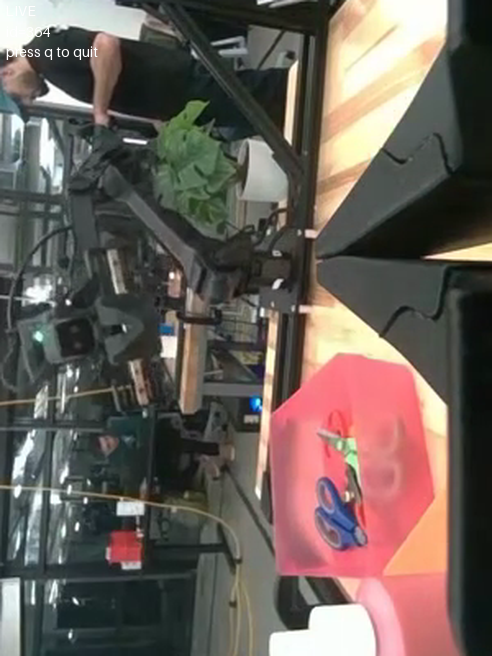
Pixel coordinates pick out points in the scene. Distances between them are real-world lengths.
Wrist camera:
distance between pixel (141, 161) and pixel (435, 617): 738 mm
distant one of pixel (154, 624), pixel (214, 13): pixel (154, 624)
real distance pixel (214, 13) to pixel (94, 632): 4939 mm
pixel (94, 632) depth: 4484 mm
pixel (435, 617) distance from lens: 245 mm
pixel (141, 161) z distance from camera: 819 mm
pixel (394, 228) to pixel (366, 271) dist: 7 mm
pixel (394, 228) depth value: 77 mm
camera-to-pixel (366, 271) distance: 80 mm
